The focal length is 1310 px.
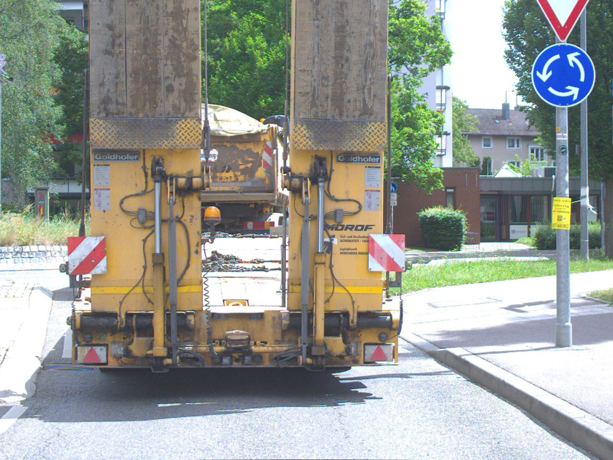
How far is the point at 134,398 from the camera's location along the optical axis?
34.3ft

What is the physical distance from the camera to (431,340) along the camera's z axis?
571 inches

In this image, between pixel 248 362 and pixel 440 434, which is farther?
pixel 248 362

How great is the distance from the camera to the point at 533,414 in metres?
9.54

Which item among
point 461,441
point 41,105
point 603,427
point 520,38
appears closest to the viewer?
point 603,427

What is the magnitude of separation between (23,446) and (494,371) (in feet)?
14.1

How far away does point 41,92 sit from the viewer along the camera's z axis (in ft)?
191

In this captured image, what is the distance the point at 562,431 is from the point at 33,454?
3.48 meters

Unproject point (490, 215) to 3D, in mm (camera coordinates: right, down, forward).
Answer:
(8759, -687, 62617)

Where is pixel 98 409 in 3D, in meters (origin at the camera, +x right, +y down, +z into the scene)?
(-1.57, 1.35, 9.94)

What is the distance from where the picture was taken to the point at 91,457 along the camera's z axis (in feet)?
26.7

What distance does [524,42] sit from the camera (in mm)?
32129

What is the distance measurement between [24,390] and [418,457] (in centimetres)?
354

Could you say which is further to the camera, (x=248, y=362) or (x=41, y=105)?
(x=41, y=105)

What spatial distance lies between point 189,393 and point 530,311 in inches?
271

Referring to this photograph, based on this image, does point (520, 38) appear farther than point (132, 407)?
Yes

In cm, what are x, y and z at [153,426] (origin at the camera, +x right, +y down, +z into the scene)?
(-108, 138, 927)

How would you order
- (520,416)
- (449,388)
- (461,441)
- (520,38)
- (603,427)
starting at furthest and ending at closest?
(520,38)
(449,388)
(520,416)
(461,441)
(603,427)

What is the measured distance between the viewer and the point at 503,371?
36.2 ft

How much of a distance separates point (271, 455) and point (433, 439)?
1.23m

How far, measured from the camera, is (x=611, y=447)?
7.91 metres

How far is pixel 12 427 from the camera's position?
9069 millimetres

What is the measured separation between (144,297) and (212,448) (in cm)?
169
